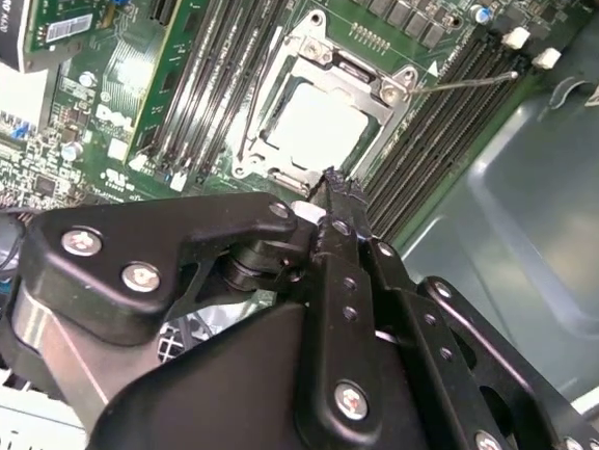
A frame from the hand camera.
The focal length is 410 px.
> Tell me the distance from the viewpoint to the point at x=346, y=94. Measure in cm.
21.4 centimetres.
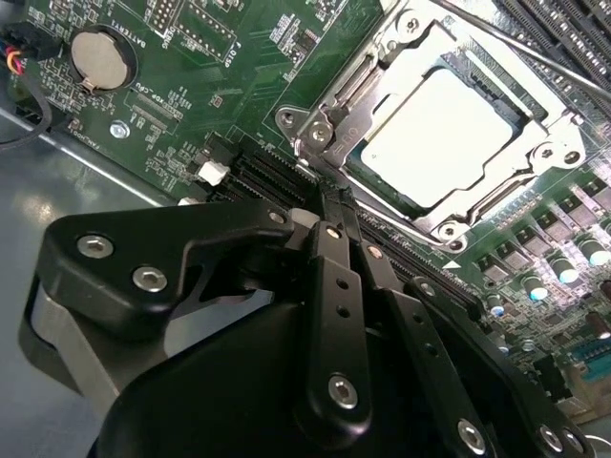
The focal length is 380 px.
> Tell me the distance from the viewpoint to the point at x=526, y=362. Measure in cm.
21.4 centimetres.
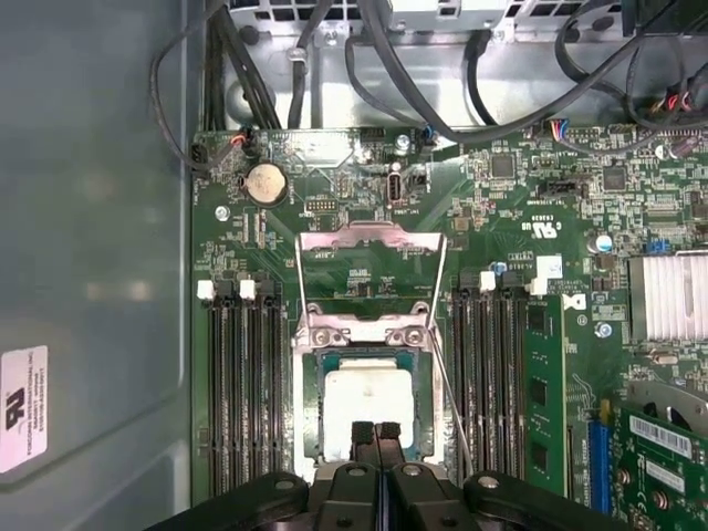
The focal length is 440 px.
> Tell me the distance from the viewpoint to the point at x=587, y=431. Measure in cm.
22.0 centimetres.
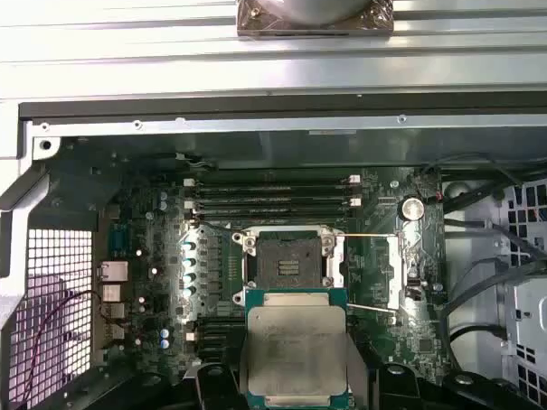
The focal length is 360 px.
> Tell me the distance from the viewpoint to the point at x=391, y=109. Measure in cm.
18.5 centimetres.
